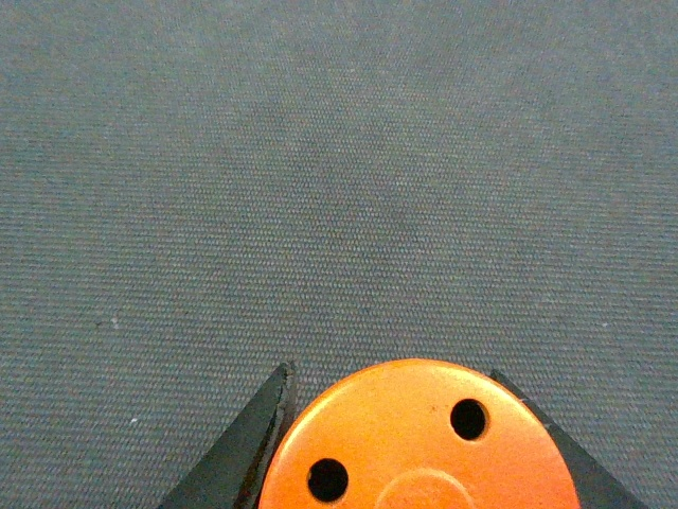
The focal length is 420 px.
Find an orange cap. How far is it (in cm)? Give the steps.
Position in the image: (415, 434)
Endpoints: (287, 434), (548, 434)
Apparent size = 548 - 287 = 261 px
Real size ~ 4.1 cm
Depth = focal length * real size / apparent size = 420 * 4.1 / 261 = 6.6 cm
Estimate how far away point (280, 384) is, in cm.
8.8
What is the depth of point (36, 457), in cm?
13.5
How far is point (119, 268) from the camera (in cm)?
16.0
